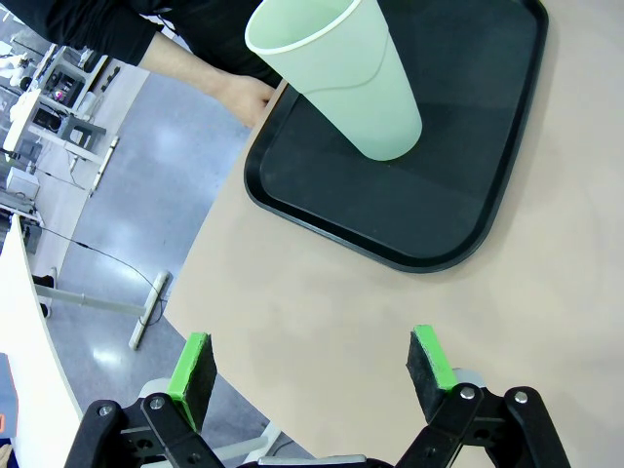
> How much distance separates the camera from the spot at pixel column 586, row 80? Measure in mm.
228
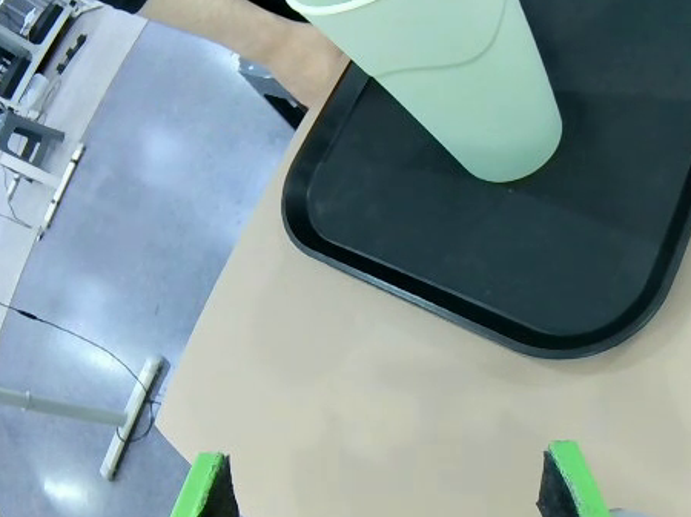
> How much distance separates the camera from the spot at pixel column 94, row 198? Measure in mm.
2500
